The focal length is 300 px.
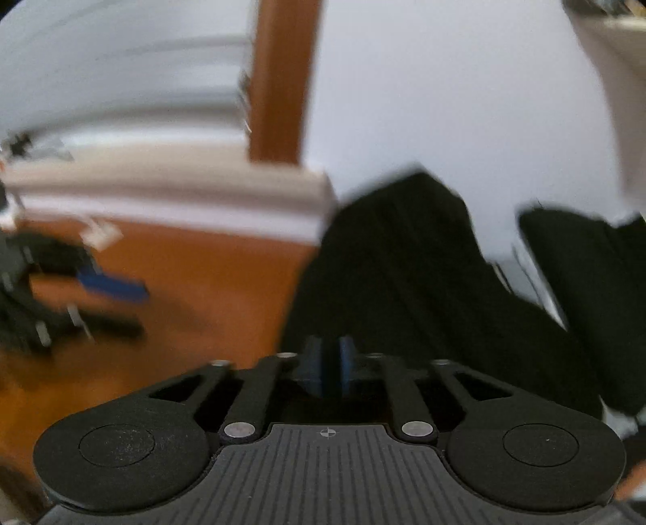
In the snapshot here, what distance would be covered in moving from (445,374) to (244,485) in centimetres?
6.1

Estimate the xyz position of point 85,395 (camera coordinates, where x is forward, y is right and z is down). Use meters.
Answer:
(0.203, -0.240, 0.122)

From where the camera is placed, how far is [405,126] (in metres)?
0.362

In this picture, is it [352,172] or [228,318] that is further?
[352,172]

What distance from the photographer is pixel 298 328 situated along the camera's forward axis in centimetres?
27.0

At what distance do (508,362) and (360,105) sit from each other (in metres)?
0.347

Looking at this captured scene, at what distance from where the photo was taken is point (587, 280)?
271mm

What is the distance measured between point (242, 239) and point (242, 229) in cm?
2.8

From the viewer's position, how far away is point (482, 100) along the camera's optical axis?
32.7cm

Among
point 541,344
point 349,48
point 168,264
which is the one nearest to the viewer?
point 541,344

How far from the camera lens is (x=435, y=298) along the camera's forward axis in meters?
0.270

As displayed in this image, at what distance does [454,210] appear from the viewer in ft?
1.058

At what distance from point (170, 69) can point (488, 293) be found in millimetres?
564

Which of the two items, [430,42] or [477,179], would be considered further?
[477,179]

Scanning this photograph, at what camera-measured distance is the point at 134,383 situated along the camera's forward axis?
228 millimetres

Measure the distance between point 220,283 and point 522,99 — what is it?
1.616 feet

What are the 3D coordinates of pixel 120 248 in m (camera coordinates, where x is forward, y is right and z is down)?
(0.370, -0.312, -0.033)

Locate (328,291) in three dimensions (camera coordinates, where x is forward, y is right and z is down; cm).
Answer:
(29.4, -0.1, 2.0)

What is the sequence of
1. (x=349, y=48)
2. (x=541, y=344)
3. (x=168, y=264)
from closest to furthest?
(x=541, y=344) < (x=349, y=48) < (x=168, y=264)

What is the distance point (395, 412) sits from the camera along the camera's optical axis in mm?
62

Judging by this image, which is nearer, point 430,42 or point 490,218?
point 430,42

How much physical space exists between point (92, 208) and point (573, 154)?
87.1 cm

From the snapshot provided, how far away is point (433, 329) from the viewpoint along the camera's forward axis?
0.813 feet
